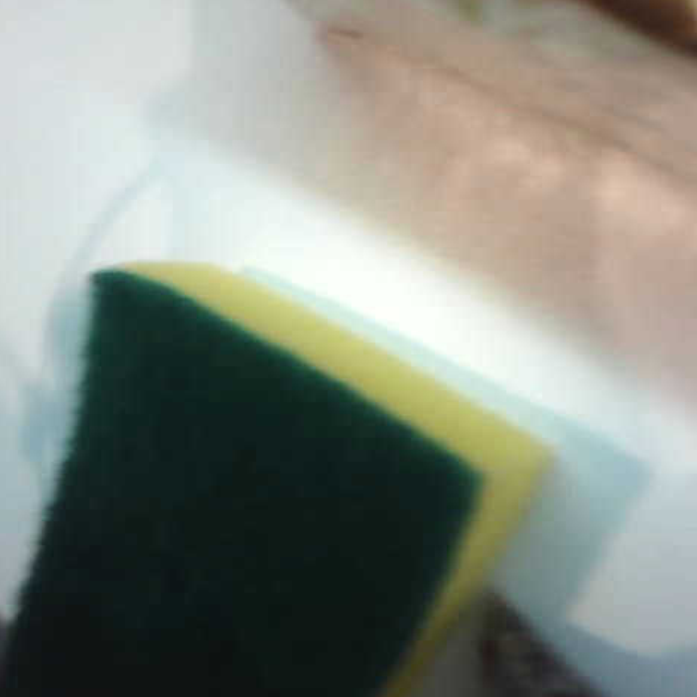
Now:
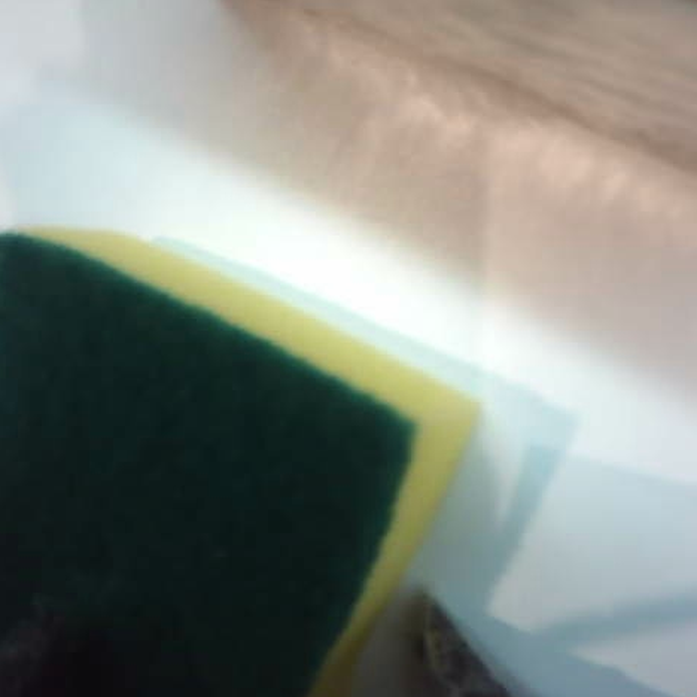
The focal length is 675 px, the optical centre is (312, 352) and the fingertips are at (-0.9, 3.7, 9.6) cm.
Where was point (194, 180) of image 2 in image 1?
[280, 219]
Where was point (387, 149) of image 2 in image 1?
[474, 189]
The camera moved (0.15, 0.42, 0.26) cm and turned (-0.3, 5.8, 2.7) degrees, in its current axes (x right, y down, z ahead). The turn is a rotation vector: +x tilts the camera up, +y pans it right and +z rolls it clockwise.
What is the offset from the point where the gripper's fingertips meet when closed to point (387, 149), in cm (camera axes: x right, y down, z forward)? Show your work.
Same point in image 1: (474, 189)
Lens distortion: small
With the camera's turn undone = (474, 189) rotated by (0.3, -5.8, -2.7) degrees = (396, 183)
Disparity in y = 183 − 149 = 34 px
Pixels from centre = 183 − 352 = -169 px
Depth = (focal length × move down − pixels from centre × move ahead) / disparity = (675 × 0.42 − (-169) × 0.26) / 34 = (283.5 − (-43.94)) / 34 = 327.44 / 34 = 9.6 cm
Right of the camera = (x − centre x) × depth / focal length = (387 − 312) × 9.6 / 675 = 1.1 cm
Down from the camera = (y − centre y) × depth / focal length = (149 − 352) × 9.6 / 675 = -2.9 cm
Offset = (right, down, depth) − fingertips = (1.1, -2.9, 9.6) − (-0.9, 3.7, 9.6) = (2.0, -6.6, 0.0) cm
Is that point where the fingertips would close? no
